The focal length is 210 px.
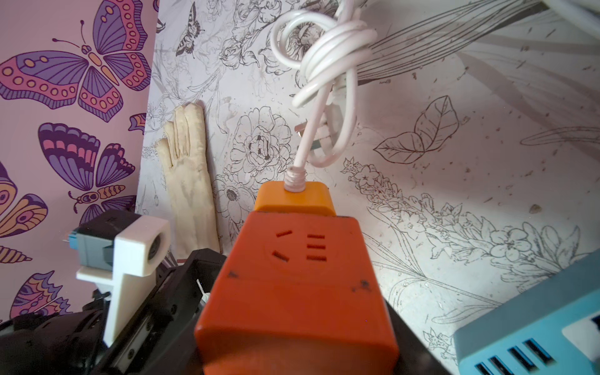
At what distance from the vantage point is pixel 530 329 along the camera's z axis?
123 millimetres

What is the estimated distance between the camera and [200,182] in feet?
1.075

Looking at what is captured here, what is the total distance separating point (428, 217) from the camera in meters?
0.176

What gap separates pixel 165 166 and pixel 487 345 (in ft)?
1.533

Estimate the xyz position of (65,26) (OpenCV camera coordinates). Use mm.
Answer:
(-432, -276, 397)

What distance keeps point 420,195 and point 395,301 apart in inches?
3.59

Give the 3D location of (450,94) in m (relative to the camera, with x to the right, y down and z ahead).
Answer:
(0.124, -0.066, 0.167)

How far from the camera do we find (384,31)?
0.194 m

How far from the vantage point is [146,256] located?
0.442 feet

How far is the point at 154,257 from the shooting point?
0.143m

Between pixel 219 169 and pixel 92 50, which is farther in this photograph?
pixel 92 50

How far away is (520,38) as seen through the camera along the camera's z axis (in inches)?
5.69

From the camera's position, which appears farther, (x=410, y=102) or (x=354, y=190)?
(x=354, y=190)

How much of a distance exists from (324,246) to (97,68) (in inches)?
24.35

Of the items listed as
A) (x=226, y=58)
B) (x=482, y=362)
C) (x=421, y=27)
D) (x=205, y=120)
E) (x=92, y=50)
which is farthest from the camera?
(x=92, y=50)

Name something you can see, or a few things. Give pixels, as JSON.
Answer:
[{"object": "white cord", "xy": [327, 64]}, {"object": "orange plug", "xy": [299, 276]}]

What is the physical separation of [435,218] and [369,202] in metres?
0.053

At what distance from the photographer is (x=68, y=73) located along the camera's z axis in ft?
1.368
